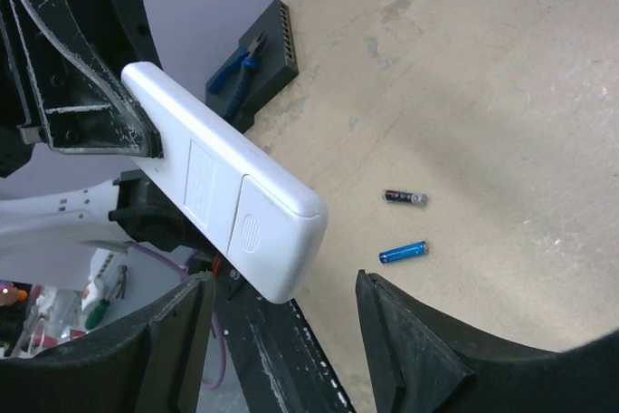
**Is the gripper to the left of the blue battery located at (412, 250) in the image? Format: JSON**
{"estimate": true}

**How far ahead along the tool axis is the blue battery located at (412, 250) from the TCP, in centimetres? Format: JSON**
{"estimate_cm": 10.9}

